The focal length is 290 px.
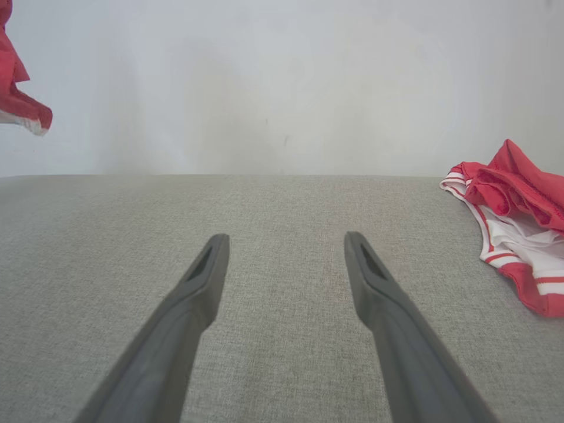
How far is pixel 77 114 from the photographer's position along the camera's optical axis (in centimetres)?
60.2

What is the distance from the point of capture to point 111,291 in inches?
8.47

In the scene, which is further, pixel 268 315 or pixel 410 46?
pixel 410 46

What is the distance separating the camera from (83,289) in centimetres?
21.9

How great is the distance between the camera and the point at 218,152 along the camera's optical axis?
0.58 metres

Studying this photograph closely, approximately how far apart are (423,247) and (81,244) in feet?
1.00

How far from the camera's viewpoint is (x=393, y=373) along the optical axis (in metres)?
0.06

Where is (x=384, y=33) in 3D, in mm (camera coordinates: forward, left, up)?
(441, -156, 268)

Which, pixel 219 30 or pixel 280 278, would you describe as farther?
pixel 219 30

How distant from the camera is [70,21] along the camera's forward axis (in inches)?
20.65

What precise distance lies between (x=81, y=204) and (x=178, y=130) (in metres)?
0.28

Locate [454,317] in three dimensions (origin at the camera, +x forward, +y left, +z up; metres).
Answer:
(0.170, -0.110, -0.067)

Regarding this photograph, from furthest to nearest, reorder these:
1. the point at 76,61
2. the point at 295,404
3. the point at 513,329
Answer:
the point at 76,61 → the point at 513,329 → the point at 295,404

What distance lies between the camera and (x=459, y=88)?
0.45 meters

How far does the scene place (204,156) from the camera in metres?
0.59

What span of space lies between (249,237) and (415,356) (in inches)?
8.17

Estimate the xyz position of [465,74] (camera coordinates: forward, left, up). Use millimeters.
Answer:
(441, -286, 214)

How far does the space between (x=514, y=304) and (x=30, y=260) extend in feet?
1.26

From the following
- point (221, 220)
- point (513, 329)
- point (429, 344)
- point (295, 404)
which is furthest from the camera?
point (221, 220)

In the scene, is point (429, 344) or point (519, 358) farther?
point (519, 358)

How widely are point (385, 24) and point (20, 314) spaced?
21.40 inches

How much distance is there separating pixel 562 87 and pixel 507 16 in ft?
0.47

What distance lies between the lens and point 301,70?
0.49 meters
